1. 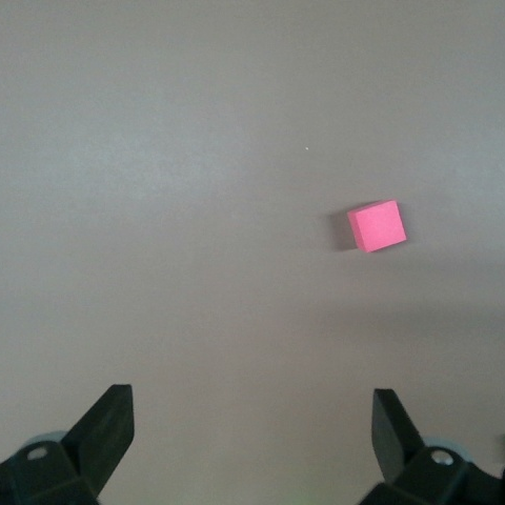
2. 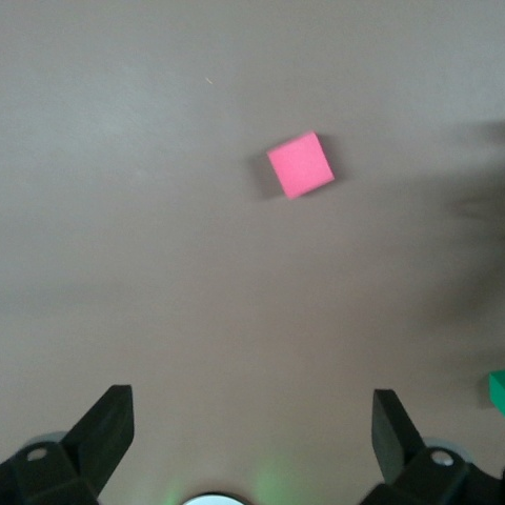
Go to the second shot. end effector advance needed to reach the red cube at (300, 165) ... 12.8 inches.
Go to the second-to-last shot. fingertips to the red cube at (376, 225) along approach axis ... 16.3 inches.
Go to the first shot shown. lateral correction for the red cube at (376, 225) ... Right.
